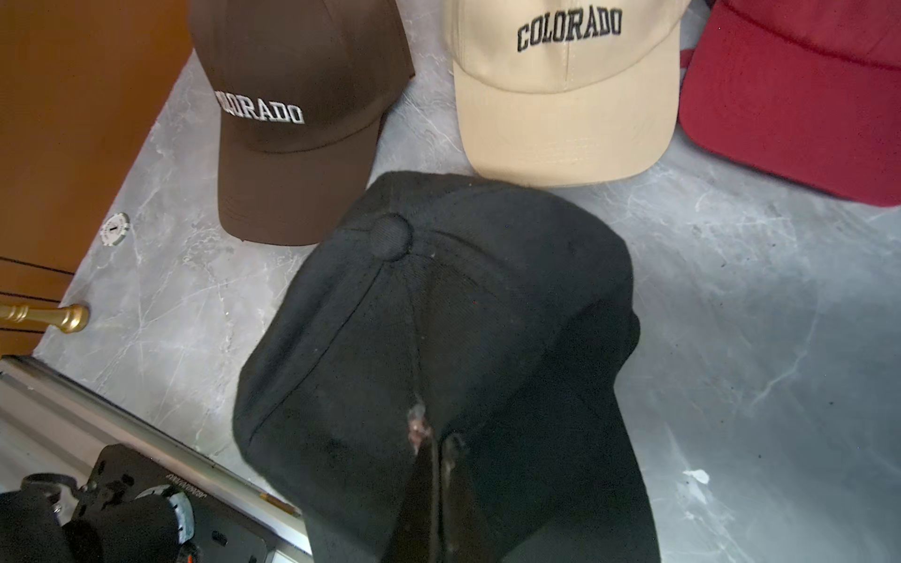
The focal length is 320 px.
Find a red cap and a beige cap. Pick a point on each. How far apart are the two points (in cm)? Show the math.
Red cap: pixel (790, 102), depth ≈ 20.8 cm
Beige cap: pixel (568, 71), depth ≈ 24.0 cm
Difference in the image plane ≈ 13.9 cm
Depth difference = 24.0 − 20.8 = 3.2 cm
Total distance = √(difference in the image plane² + depth difference²) = √(13.9² + 3.2²) = 14.3 cm
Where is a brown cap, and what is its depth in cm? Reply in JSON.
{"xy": [308, 67], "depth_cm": 24.0}
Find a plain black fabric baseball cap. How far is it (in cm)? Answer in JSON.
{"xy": [473, 253], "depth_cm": 10.6}
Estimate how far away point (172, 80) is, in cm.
45.2
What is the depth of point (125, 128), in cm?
41.8
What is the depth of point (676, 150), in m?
0.255
